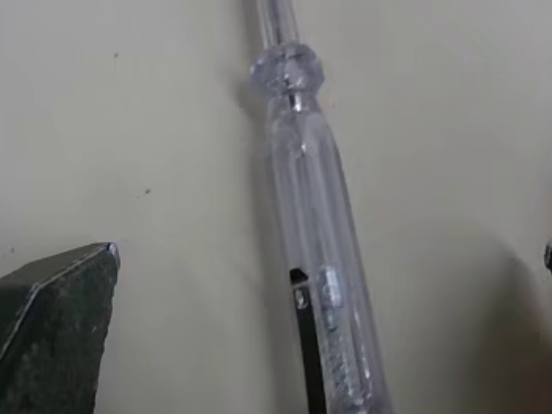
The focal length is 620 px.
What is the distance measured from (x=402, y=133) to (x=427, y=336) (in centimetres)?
3.8

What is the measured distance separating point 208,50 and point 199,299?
0.048 meters

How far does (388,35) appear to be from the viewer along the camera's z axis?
4.77 inches

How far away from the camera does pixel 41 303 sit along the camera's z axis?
7.2 centimetres

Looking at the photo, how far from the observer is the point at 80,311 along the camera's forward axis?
0.084m

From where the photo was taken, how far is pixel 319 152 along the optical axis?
0.112 meters

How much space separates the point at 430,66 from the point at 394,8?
15 mm

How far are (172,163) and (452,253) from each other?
0.053 m

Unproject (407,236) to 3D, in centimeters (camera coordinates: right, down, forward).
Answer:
(2.3, 0.5, 10.7)

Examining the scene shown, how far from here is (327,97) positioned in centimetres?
11.6

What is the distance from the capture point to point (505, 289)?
0.104 meters

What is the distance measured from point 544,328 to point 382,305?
0.092 feet

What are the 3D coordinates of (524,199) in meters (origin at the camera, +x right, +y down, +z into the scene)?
(0.045, -0.001, 0.109)

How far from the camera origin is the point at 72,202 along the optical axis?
0.113m

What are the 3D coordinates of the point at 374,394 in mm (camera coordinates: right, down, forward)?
(16, 30, 98)

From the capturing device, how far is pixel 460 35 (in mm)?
122

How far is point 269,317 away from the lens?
103 mm
